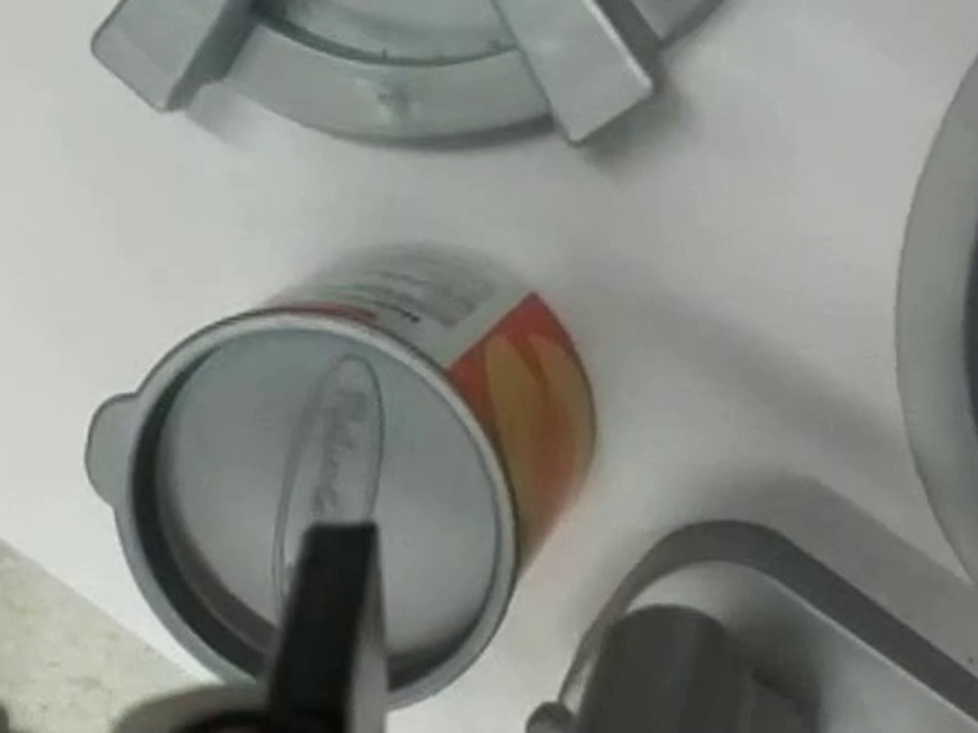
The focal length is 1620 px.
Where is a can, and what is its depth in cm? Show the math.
Pixel: (387, 405)
Opposite edges: (145, 593), (588, 384)
Apparent size = sqrt((588 - 145)^2 + (593 - 384)^2) = 490 px
Actual size ≈ 8.4 cm
Depth = focal length * actual size / apparent size = 1620 * 8.4 / 490 = 27.8 cm
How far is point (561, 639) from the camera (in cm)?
31.7
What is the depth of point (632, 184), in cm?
28.7
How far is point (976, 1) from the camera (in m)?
0.265
